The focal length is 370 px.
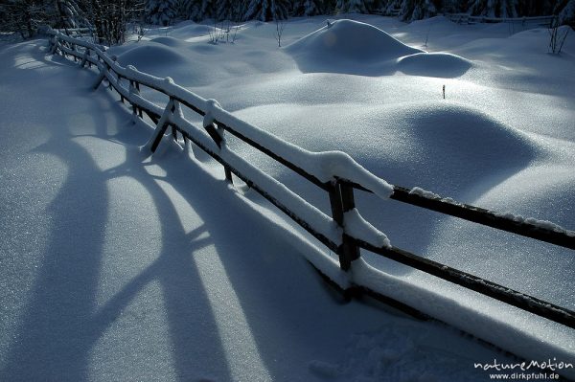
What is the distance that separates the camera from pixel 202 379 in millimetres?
2064

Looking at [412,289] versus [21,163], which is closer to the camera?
[412,289]

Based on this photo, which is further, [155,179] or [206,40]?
[206,40]

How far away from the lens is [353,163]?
2.16 metres

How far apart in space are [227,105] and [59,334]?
6.28 m

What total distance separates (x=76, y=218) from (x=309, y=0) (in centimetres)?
3938

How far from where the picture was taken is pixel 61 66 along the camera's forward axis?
44.0 feet

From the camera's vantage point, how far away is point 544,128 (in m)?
6.17

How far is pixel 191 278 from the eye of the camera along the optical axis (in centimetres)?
280

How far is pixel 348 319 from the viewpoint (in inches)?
98.6

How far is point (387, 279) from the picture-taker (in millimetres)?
2451

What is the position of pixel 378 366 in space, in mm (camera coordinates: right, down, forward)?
(512, 991, 2107)

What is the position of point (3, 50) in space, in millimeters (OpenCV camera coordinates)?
(-14767, -7321, 19375)

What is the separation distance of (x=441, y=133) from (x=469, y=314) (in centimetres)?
344

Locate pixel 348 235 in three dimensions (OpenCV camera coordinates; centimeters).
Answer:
(40, 29, 243)

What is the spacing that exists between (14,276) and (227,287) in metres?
1.54

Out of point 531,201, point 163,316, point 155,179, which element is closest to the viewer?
point 163,316

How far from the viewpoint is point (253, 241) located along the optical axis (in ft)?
10.8

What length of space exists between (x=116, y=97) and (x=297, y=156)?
847 cm

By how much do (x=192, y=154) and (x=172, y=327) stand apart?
3.19 m

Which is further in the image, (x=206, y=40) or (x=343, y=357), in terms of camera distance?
(x=206, y=40)

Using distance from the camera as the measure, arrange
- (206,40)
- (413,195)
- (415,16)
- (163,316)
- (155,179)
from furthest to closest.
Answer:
(415,16), (206,40), (155,179), (163,316), (413,195)

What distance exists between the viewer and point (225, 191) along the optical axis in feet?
13.4
